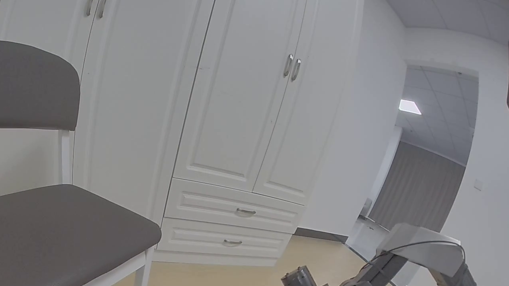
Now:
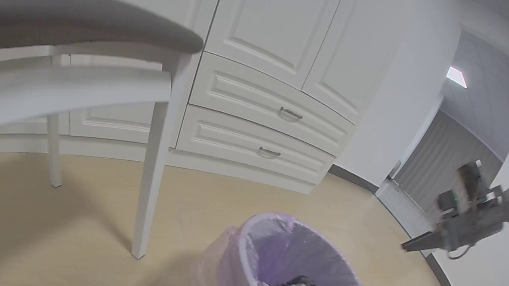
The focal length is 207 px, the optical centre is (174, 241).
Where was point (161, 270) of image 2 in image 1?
out of view
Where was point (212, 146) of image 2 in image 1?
[185, 244]
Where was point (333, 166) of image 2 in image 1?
[298, 230]
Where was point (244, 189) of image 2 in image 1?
[215, 274]
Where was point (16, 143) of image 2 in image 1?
hidden
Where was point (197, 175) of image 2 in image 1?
[175, 267]
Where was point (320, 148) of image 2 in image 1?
[275, 231]
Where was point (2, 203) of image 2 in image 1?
out of view
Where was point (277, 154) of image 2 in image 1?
[239, 242]
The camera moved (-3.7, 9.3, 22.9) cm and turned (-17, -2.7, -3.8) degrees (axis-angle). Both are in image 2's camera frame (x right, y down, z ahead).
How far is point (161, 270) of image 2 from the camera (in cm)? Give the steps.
Match in image 1: out of view, so can't triangulate
Estimated depth ≈ 48.2 cm
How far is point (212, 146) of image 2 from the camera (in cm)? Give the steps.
Match in image 1: (185, 244)
Lens distortion: too large to triangulate
Estimated depth ≈ 76.9 cm
